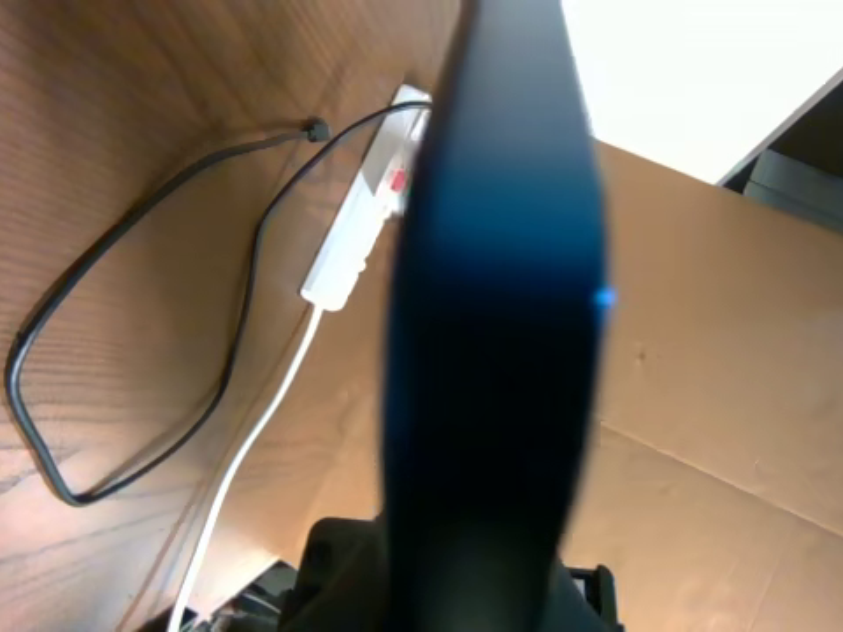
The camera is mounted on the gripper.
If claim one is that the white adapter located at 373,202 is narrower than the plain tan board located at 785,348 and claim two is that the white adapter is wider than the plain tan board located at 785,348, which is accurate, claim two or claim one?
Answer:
claim one
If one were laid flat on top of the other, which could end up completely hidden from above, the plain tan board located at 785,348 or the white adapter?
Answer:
the white adapter
